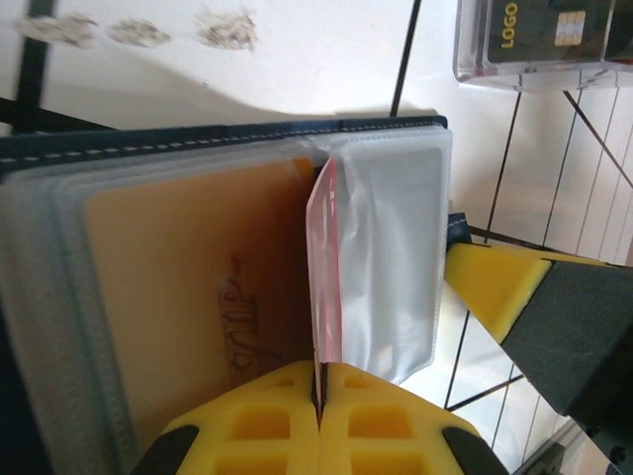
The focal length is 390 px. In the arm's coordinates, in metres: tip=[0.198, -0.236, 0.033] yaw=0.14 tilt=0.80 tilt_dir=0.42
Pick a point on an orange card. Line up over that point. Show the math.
Orange card: pixel (188, 287)
Spot straight below the gripper: (284, 360)
Gap right in the image ≈ -0.024 m
Gap up in the image ≈ 0.027 m
Image right, in the arm's axes = (cos(yaw), sin(yaw)) = (cos(0.14), sin(0.14)) = (0.990, 0.140)
Image up, in the arm's axes = (-sin(yaw), cos(yaw)) = (-0.140, 0.990)
Move = gap right · image right + gap up · image up = -0.024 · (0.990, 0.140) + 0.027 · (-0.140, 0.990) = (-0.028, 0.023) m
New position = tip + move = (0.198, -0.236) + (-0.028, 0.023) = (0.170, -0.213) m
Distance to move = √((-0.028)² + 0.023²) = 0.036 m
Lined up before the move (within 0.02 m)? 0.036 ≥ 0.02, so no
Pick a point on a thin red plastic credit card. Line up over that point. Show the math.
Thin red plastic credit card: pixel (324, 267)
Spot straight below the gripper: (284, 360)
Gap right in the image ≈ 0.012 m
Gap up in the image ≈ 0.025 m
Image right, in the arm's axes = (cos(yaw), sin(yaw)) = (cos(0.14), sin(0.14)) = (0.990, 0.140)
Image up, in the arm's axes = (-sin(yaw), cos(yaw)) = (-0.140, 0.990)
Move = gap right · image right + gap up · image up = 0.012 · (0.990, 0.140) + 0.025 · (-0.140, 0.990) = (0.008, 0.026) m
New position = tip + move = (0.198, -0.236) + (0.008, 0.026) = (0.206, -0.210) m
Distance to move = √(0.008² + 0.026²) = 0.027 m
Lined up before the move (within 0.02 m)? 0.027 ≥ 0.02, so no
